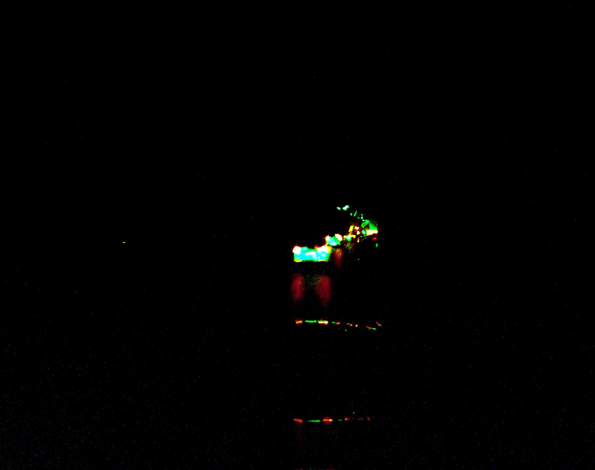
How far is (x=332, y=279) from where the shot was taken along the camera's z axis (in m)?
7.66

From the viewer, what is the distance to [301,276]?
8.19 m

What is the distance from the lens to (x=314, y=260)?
9.75 m

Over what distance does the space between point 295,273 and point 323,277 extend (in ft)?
5.70

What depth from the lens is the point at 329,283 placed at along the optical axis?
23.1 ft

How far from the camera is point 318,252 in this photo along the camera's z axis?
9.84 m

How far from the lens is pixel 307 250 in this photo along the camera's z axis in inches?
388

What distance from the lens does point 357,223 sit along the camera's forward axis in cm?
5954

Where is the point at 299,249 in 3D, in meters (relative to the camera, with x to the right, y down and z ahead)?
(-0.08, 0.70, 9.91)

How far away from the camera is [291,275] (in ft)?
27.5

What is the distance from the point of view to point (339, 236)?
25165 mm

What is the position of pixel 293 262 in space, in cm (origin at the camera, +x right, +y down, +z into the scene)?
(-35, 127, 989)

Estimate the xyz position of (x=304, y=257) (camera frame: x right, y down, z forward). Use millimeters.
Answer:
(135, 1041, 9878)

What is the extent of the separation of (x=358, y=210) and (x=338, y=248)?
3703cm
